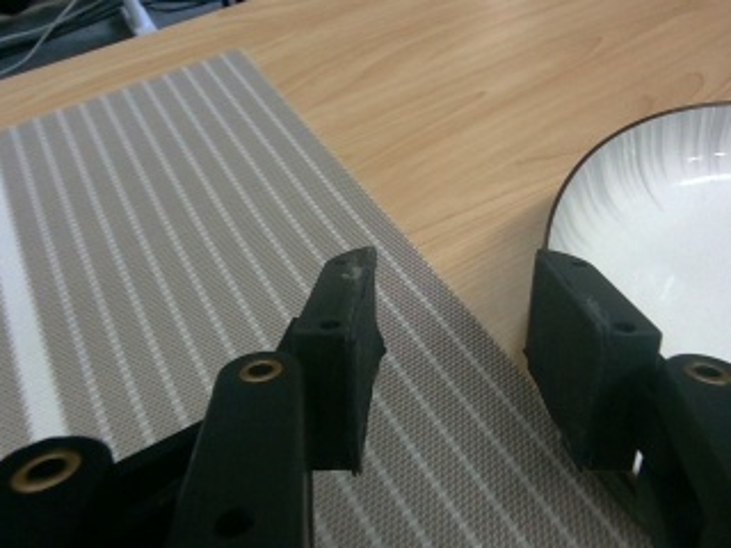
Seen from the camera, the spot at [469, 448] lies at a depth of 16.9 cm.
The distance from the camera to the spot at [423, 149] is 26.1 cm.
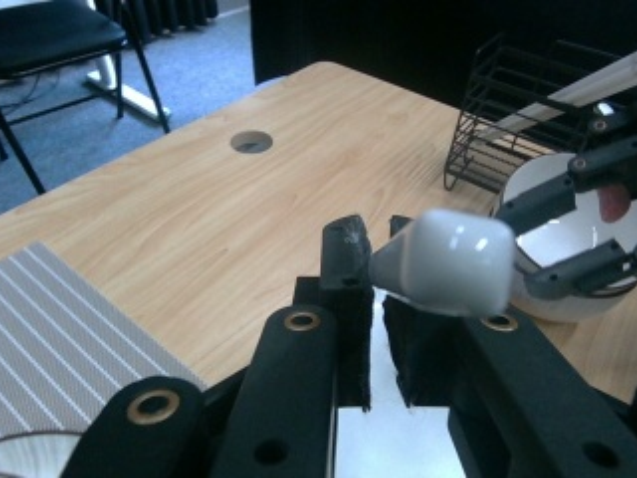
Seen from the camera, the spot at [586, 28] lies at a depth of 106.2 cm.
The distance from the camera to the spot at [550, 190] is 19.9 cm.
